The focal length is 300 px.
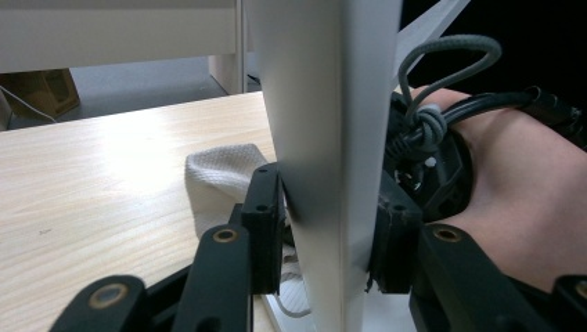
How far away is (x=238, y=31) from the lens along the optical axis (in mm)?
1570

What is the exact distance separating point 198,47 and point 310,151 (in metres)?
1.660

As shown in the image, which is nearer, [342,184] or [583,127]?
[342,184]

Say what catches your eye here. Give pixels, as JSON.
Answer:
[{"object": "cloth", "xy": [222, 183]}]

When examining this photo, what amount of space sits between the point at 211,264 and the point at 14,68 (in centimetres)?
169.4

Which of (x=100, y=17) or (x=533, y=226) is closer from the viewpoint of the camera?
(x=533, y=226)

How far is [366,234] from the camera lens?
7.4 centimetres

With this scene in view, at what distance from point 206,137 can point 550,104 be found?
1.179 feet

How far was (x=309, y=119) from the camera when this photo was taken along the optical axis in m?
0.067

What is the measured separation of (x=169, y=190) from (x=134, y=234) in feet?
0.204

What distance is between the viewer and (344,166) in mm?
60

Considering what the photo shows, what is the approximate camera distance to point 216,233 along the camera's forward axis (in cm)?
7.2

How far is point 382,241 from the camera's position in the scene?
79mm

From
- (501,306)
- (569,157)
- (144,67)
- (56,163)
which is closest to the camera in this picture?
(501,306)

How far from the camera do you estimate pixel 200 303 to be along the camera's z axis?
52 millimetres

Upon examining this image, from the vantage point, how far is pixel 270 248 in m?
0.079

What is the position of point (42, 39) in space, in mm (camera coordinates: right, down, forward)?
(-1028, -521, 1221)

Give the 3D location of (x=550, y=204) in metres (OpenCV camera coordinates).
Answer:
(0.080, 0.012, 0.092)
